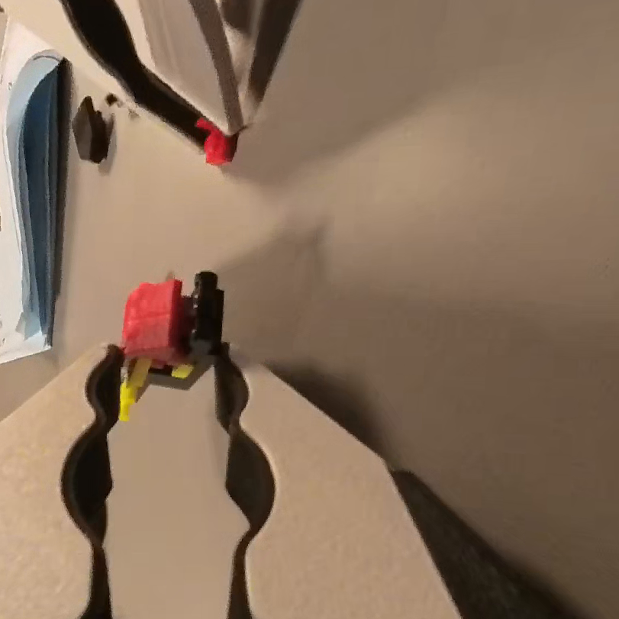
Question: How far into the scene is the spot at (491, 311), counting from the camera? Report lengths in centimetres. Digits only.
Answer: 10.6

Question: Check whether the distance from the camera to the spot at (524, 14) exceeds 20 cm. Write 1 for yes and 0 for no.
Answer: 0

Question: Give me the direct distance from the red brick at (216, 146) to the model at (166, 329). Report lengths in centimetres. Digits only.
Answer: 6.1

Question: Need depth of the red brick at (216, 146) from the camera. Report lengths in centimetres. Digits only.
Answer: 16.7

Question: What's the depth to the model at (166, 329)? Report lengths in centimetres. Digits only.
Answer: 12.6

Question: Need the camera-distance difference: the spot at (301, 56) minus the spot at (372, 298). Report lengths in centimetres. Digits only.
Answer: 2.9

